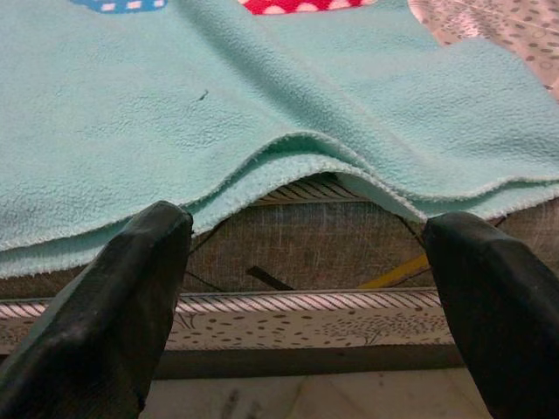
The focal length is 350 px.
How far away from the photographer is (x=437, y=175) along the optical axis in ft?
0.547

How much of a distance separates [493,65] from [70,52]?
268 millimetres

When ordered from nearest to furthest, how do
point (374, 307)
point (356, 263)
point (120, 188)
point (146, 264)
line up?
point (146, 264)
point (120, 188)
point (356, 263)
point (374, 307)

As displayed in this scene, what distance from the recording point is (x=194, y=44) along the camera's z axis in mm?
243

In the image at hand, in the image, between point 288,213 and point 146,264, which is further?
point 288,213

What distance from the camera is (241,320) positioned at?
0.711 ft

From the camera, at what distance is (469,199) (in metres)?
0.159

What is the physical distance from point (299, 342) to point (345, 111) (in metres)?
0.173

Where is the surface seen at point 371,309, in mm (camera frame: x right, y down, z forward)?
(54, 60, 207)

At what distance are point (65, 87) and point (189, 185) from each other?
0.388ft

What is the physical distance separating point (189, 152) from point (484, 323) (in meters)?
0.146

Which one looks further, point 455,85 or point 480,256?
point 455,85

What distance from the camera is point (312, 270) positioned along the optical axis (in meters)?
0.187

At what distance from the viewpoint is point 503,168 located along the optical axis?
0.561 feet

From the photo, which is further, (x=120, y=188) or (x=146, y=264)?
(x=120, y=188)

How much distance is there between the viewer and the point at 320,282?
7.60 inches

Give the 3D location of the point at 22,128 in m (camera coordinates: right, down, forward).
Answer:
(-0.136, -0.042, 0.188)

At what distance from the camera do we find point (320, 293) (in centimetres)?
19.9

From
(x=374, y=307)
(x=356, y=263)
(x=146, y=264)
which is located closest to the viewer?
(x=146, y=264)

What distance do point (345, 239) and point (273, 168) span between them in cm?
5.5

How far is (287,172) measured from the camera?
14.3 cm

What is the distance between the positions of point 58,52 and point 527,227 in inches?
11.88

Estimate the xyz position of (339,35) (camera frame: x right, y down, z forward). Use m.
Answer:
(0.044, -0.124, 0.256)
